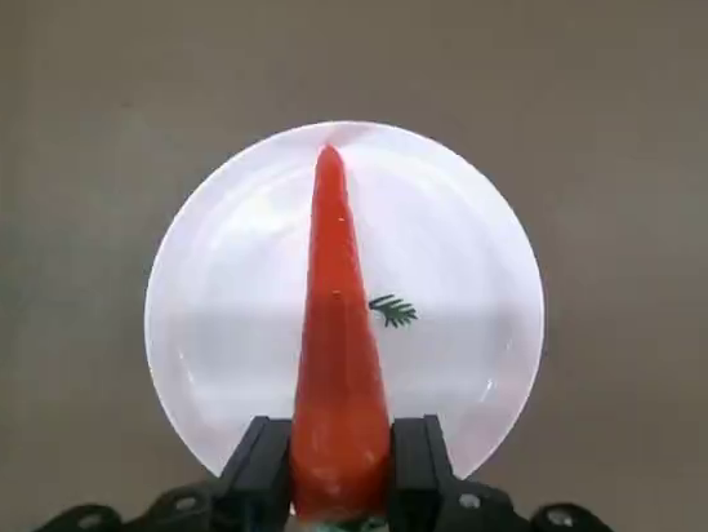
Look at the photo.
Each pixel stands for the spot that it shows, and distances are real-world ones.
[INFO] point x=413, y=345–point x=274, y=240 distance: 85 millimeters
[INFO] point x=506, y=30 depth from viewpoint: 256 millimeters
[INFO] measured distance point x=506, y=30 to point x=480, y=354: 167 millimeters
[INFO] depth reading for point x=480, y=354: 249 millimeters
[INFO] point x=673, y=65 z-depth: 265 millimeters
[INFO] point x=199, y=301 camera distance: 233 millimeters
[INFO] point x=274, y=240 camera range: 238 millimeters
